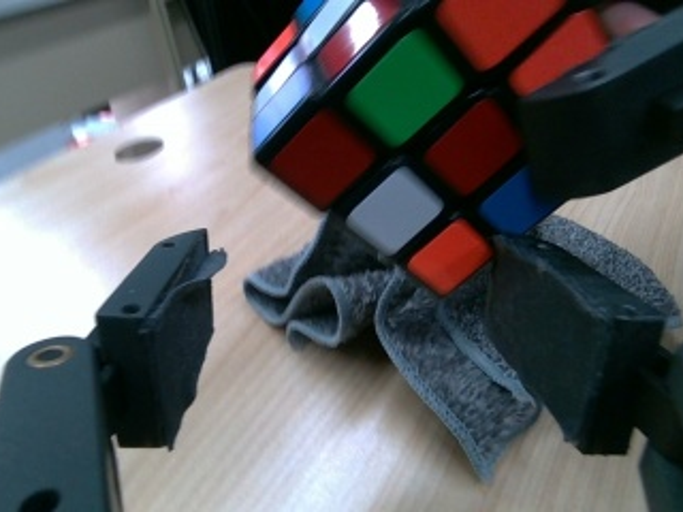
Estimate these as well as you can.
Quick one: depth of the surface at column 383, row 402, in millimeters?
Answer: Somewhere near 205mm.
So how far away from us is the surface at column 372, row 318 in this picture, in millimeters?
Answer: It's 206mm away.
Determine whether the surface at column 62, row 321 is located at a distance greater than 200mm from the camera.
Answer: Yes
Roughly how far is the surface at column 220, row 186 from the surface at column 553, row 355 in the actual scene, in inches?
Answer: Estimated: 13in.
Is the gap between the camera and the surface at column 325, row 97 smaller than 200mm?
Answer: Yes
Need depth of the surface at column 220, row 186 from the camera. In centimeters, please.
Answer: 37cm.
